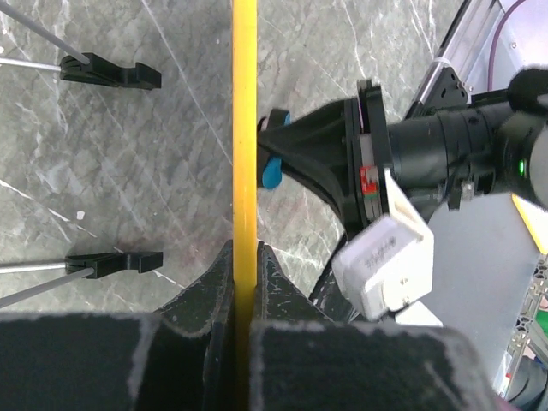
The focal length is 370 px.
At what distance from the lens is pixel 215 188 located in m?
0.36

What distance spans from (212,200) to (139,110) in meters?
0.10

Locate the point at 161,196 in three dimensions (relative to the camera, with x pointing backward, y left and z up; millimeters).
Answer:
(-332, 102, 8)

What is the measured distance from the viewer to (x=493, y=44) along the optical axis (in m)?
0.62

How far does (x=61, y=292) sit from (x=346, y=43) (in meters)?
0.40

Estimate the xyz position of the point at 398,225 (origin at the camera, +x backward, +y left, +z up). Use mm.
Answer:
(-187, -63, -10)

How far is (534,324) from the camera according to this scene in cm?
77.3

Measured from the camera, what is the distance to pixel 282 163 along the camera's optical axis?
0.30 metres

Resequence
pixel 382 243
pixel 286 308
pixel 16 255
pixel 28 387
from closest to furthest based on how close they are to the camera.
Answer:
1. pixel 28 387
2. pixel 286 308
3. pixel 382 243
4. pixel 16 255

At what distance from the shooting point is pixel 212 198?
360mm

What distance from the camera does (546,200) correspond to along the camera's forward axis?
0.16 metres

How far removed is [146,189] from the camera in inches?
12.78

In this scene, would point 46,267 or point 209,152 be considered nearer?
point 46,267

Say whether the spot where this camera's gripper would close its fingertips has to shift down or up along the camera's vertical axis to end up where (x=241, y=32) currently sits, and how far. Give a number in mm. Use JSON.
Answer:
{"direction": "up", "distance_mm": 64}

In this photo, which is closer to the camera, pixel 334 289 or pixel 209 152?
pixel 209 152

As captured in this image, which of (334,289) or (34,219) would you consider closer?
(34,219)

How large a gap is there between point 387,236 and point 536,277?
779 millimetres

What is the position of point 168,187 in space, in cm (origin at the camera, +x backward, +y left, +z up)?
(-33.5, 9.6, 1.6)

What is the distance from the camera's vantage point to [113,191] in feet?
1.01

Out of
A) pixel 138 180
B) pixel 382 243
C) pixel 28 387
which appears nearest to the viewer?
pixel 28 387

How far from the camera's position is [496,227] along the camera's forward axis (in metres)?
0.67

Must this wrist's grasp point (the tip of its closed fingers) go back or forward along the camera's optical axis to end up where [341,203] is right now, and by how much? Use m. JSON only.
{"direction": "forward", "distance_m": 0.072}

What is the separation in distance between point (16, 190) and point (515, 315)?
846mm

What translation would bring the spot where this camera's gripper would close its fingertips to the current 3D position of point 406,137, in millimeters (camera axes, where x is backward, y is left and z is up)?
(-85, -92, 61)

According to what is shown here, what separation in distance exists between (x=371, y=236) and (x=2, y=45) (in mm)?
287

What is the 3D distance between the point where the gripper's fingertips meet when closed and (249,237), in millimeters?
49

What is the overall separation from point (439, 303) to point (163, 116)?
496 millimetres
